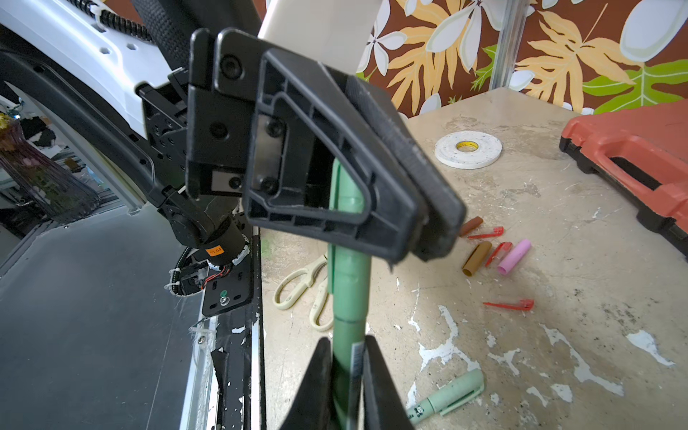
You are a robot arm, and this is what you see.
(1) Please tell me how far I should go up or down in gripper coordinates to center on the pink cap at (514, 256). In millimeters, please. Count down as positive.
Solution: +95
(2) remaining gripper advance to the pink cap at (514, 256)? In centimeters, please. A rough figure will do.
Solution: 19
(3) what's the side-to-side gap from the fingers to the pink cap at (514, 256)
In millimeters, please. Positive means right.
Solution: +219
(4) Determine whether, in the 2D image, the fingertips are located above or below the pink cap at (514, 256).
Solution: below
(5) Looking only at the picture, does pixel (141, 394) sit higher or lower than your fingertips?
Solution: lower
